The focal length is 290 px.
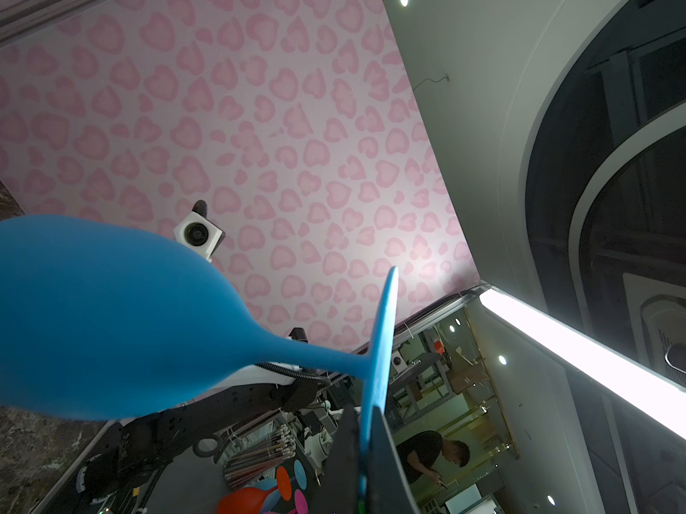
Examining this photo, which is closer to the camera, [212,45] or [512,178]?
[212,45]

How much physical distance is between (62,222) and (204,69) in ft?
2.46

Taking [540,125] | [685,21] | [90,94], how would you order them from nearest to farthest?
1. [90,94]
2. [685,21]
3. [540,125]

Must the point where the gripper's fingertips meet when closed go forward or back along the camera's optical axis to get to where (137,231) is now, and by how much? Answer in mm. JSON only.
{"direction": "forward", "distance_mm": 31}

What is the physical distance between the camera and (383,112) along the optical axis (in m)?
0.78

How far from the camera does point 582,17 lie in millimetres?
1272

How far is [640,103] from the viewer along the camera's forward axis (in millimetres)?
1546

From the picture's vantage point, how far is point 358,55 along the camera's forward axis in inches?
29.11

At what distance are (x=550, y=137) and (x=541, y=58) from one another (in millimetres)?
601

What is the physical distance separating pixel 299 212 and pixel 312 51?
1.235 feet

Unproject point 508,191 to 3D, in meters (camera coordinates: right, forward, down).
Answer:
(1.337, 2.236, -0.491)

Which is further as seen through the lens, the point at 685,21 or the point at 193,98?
the point at 685,21

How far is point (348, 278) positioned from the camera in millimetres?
861

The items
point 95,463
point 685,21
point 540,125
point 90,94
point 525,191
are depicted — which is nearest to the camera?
point 95,463

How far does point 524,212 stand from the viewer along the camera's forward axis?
223.1 centimetres

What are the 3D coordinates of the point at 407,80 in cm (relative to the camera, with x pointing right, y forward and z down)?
(17.6, 76.8, -44.5)

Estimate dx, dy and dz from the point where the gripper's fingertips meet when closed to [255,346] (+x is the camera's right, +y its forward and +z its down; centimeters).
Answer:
(-3.9, 2.2, -1.8)

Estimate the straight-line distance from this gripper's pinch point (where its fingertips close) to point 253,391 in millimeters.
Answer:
449

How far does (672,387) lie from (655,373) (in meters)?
0.03

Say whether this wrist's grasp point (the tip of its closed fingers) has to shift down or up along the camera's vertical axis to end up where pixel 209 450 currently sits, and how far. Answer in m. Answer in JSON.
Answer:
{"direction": "down", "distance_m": 0.291}

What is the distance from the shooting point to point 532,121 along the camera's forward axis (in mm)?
1754

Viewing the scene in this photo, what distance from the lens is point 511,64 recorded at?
1.71m

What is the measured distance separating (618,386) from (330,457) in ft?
2.03

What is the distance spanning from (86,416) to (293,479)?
87.5 cm

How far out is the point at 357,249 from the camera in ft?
2.79

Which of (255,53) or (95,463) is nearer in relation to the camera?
(95,463)

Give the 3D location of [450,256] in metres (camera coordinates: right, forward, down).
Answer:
(0.339, 0.881, -0.002)
